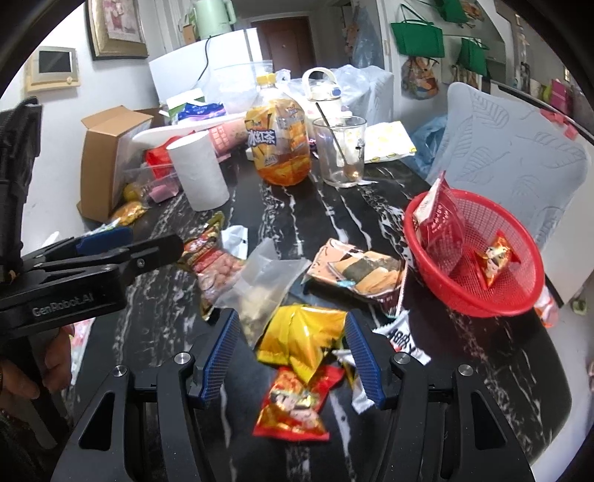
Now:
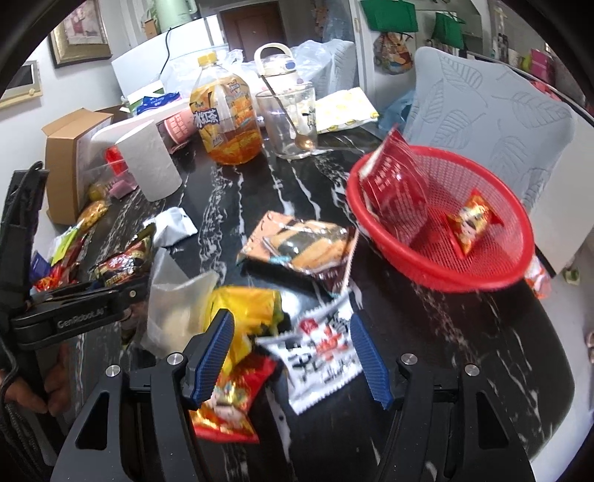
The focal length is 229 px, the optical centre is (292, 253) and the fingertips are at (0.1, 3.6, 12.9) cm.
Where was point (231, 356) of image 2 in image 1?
[308, 365]
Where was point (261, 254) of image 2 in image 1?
[328, 277]
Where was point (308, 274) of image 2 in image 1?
[370, 298]
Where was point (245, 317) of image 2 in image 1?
[319, 332]
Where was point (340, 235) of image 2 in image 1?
[394, 265]
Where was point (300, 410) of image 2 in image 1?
[361, 411]
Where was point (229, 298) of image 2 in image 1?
[307, 315]
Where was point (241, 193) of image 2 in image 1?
[295, 215]
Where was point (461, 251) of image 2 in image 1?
[485, 284]
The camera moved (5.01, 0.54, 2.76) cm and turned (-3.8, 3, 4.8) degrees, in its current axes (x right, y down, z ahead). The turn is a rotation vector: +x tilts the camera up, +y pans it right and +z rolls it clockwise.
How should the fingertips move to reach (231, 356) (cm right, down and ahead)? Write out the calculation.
Match in image 1: (308, 365)
Lens distortion: too large to triangulate
Depth ≈ 12.7 cm
Right of the camera ≈ -3.7 cm
Down from the camera ≈ 6.3 cm
Offset = (right, down, depth) - fingertips = (-3.7, 6.3, 12.7) - (0.1, 3.6, 12.9) = (-3.8, 2.7, -0.2) cm
Would closing now pinch that exact spot? no
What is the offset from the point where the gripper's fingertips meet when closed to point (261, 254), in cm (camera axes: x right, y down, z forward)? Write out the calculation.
Match in image 1: (328, 277)
Lens distortion: small
With the camera's turn undone = (328, 277) rotated by (3.8, -3, -4.8) degrees = (317, 259)
Disparity in x = 317 - 261 = 56 px
Pixels from centre = 317 - 292 = 25 px
Depth = (focal length · move right - pixels from centre · move ahead) / disparity = (229 · 5.01 - 25 · 2.76) / 56 = (1147.29 - 69) / 56 = 1078.29 / 56 = 19.3 cm
Right of the camera = (x - centre x) · depth / focal length = (261 - 292) · 19.3 / 229 = -2.6 cm
Down from the camera = (y - centre y) · depth / focal length = (254 - 253) · 19.3 / 229 = 0.1 cm
Offset = (right, down, depth) - fingertips = (-2.6, 0.1, 19.3) - (0.1, 3.6, 12.9) = (-2.7, -3.5, 6.4) cm
Would closing now pinch that exact spot? no
